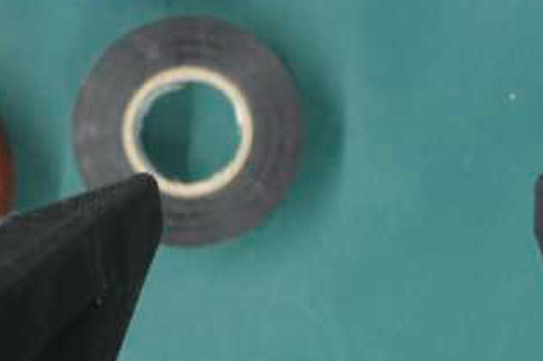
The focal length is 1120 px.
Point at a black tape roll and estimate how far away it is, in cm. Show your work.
Pixel: (170, 54)
Endpoints: (101, 57), (284, 197)
Apparent size = √((284 − 101)² + (197 − 57)²) = 230 px
Real size ≈ 6.5 cm
Distance from the camera = focal length × real size ÷ apparent size = 1120 × 6.5 ÷ 230 = 31.7 cm
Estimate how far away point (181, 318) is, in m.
0.334
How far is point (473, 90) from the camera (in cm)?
33.8
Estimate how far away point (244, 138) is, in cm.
31.9
